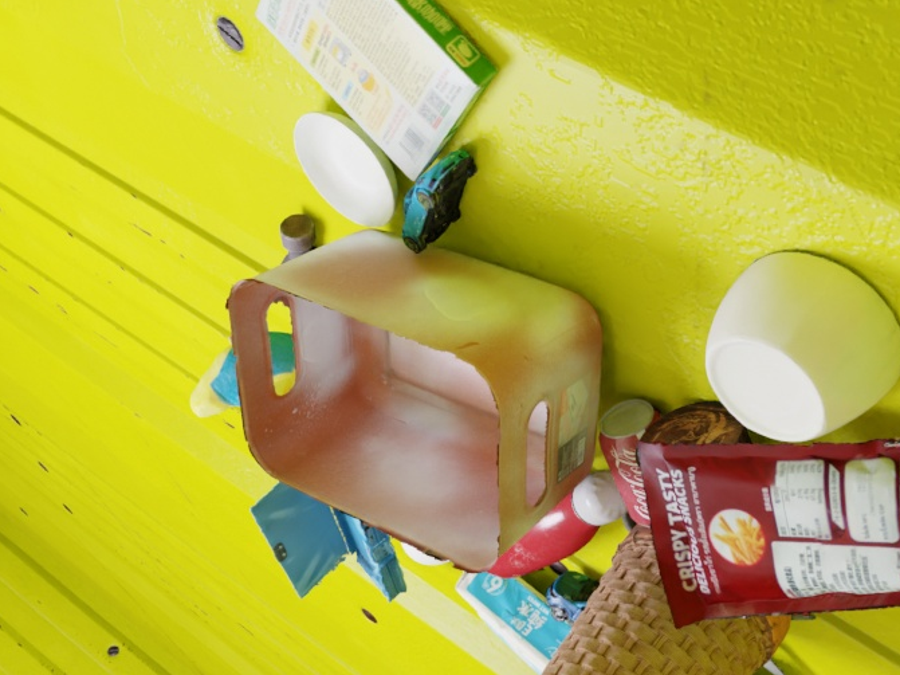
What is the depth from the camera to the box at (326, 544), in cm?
133.3
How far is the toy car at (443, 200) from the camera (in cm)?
90.4
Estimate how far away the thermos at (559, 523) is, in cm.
110.7
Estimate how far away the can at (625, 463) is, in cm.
95.6
